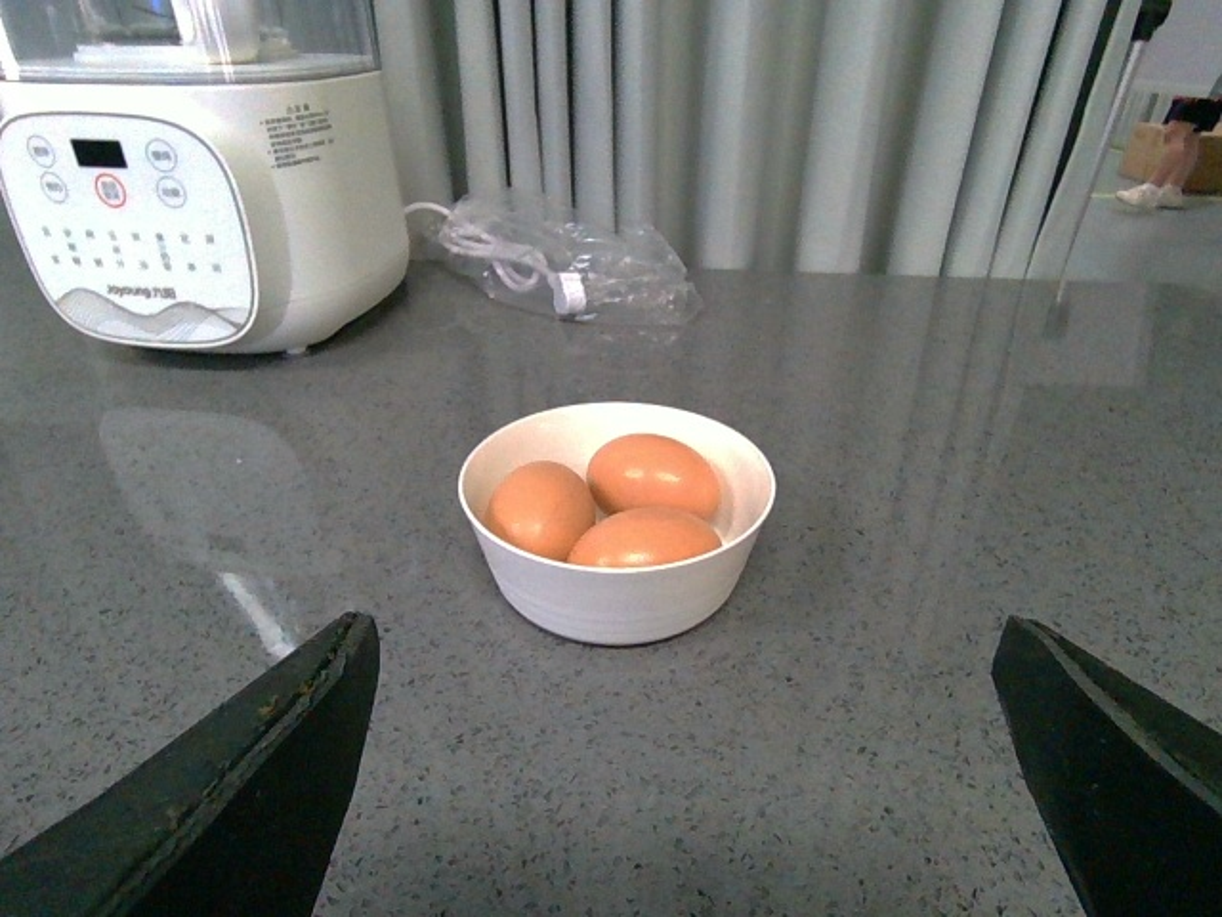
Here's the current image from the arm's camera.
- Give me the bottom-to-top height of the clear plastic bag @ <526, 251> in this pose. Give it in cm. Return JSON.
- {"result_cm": 5.6}
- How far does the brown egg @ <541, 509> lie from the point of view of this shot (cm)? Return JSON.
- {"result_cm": 27.6}
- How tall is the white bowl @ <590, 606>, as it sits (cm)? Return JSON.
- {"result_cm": 4.5}
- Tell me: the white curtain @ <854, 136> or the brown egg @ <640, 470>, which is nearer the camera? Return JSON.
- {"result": "brown egg"}
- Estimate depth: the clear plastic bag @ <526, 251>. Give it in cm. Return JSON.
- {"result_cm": 60.7}
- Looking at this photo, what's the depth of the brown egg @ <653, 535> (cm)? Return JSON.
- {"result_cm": 25.6}
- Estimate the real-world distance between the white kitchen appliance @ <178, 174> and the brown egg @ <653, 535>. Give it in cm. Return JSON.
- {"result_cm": 33.9}
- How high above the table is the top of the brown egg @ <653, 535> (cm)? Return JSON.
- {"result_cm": 4.4}
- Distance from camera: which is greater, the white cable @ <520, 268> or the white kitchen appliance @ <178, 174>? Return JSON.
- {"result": "white cable"}
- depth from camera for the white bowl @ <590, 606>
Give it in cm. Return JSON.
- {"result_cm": 24.9}
